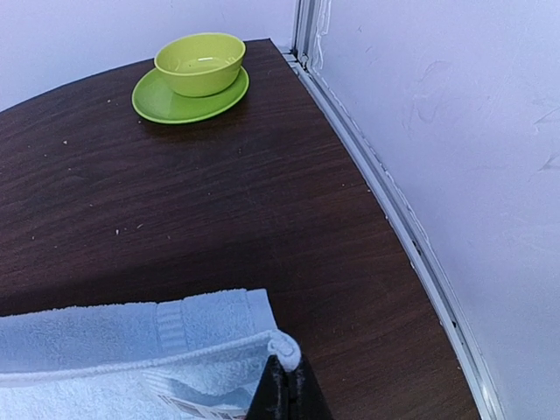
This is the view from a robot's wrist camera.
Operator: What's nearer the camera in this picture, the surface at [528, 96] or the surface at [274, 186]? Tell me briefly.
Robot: The surface at [528, 96].
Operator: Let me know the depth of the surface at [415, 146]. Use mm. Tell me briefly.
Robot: I'd say 307 mm.
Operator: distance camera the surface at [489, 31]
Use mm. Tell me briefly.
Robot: 168 mm or so.
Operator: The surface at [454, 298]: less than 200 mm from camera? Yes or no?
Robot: no
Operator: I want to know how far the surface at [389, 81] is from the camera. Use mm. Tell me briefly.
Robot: Somewhere near 314 mm.
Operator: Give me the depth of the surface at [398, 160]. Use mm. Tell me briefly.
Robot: I'd say 345 mm.
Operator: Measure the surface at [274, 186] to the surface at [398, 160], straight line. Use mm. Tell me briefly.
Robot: Around 166 mm, point to point.
